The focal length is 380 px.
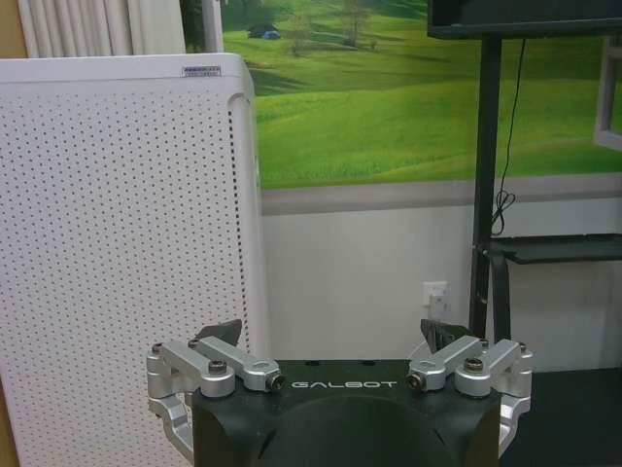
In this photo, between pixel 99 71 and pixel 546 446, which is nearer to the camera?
pixel 99 71

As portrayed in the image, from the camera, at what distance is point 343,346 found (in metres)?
1.335

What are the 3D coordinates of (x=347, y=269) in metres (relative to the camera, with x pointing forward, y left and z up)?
(1.279, -0.115, -0.104)

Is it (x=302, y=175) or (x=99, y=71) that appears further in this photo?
(x=302, y=175)

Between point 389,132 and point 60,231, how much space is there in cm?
91.4

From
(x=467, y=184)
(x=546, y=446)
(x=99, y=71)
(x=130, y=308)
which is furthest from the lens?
(x=467, y=184)

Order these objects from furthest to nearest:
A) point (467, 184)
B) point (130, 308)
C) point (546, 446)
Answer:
point (467, 184), point (546, 446), point (130, 308)

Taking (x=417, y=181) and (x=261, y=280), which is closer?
(x=261, y=280)

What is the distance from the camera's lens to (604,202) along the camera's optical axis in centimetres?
126.9

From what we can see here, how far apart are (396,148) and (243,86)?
61.5 centimetres

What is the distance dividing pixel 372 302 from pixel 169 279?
2.435 ft

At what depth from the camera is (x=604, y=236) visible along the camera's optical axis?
3.959 feet

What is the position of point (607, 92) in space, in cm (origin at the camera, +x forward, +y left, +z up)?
(119.6, -92.9, 46.0)

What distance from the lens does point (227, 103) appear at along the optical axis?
70.7cm

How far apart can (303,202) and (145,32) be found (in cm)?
63.2

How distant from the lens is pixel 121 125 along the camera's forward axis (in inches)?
27.59

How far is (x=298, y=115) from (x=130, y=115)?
575 mm

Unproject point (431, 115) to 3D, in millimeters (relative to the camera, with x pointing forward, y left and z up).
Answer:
(1186, -367, 384)

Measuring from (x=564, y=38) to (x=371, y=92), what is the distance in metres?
0.609

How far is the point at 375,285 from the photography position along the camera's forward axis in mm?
1295

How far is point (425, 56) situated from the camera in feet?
3.775

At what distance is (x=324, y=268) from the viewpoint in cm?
127.4

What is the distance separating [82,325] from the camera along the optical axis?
0.779 m
